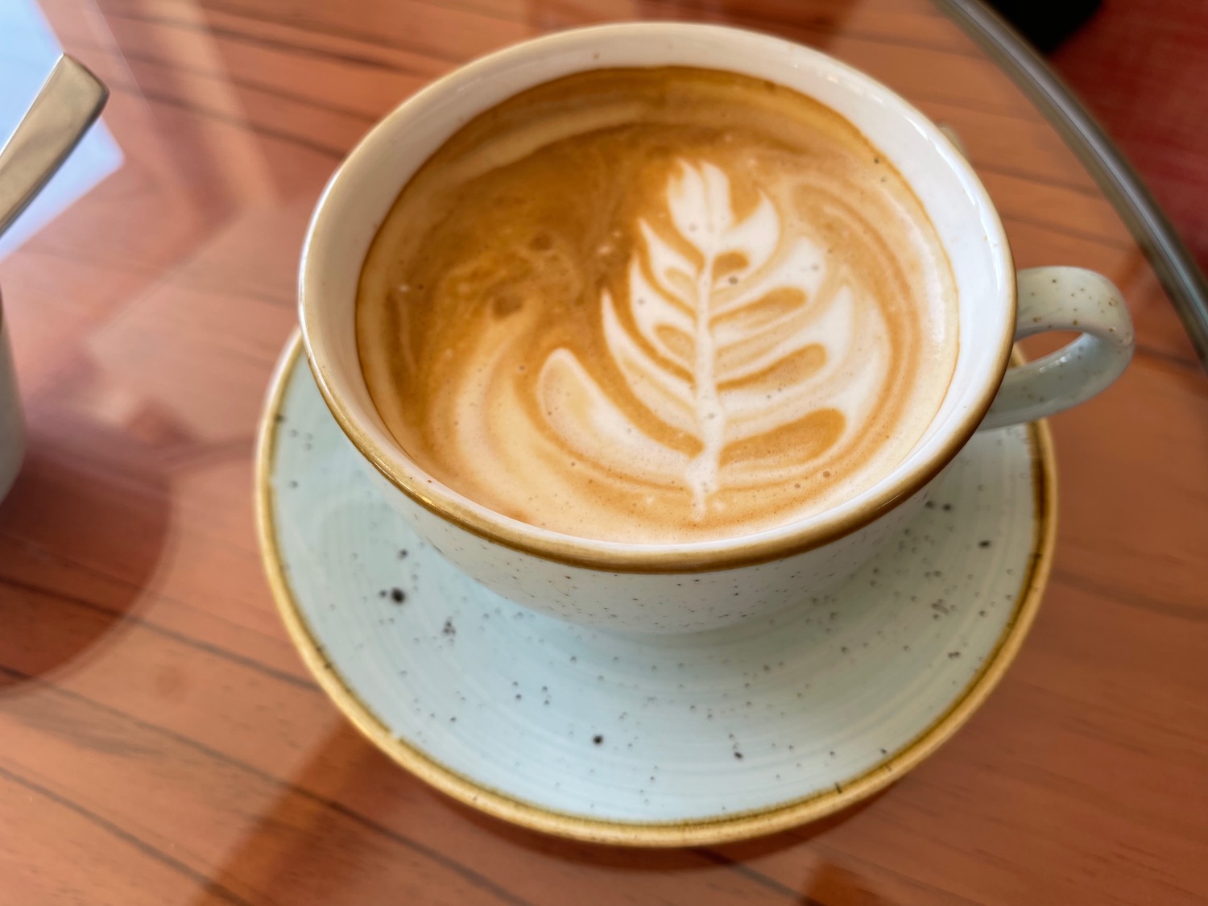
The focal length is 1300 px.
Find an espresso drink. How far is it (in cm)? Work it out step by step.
Location: (656, 309)
Endpoints: (361, 309), (956, 314)
Size in the image = √((956 − 361)² + (314 − 309)²) = 595 px
Real size ≈ 11.2 cm
Depth = focal length × real size ÷ size in the image = 1300 × 11.2 ÷ 595 = 24.5 cm
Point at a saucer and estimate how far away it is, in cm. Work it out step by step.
Location: (649, 692)
Endpoints: (292, 638), (1005, 668)
Size in the image = √((1005 − 292)² + (668 − 638)²) = 714 px
Real size ≈ 12.3 cm
Depth = focal length × real size ÷ size in the image = 1300 × 12.3 ÷ 714 = 22.4 cm
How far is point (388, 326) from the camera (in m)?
0.24
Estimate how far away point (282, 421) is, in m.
0.25
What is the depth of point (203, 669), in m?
0.24
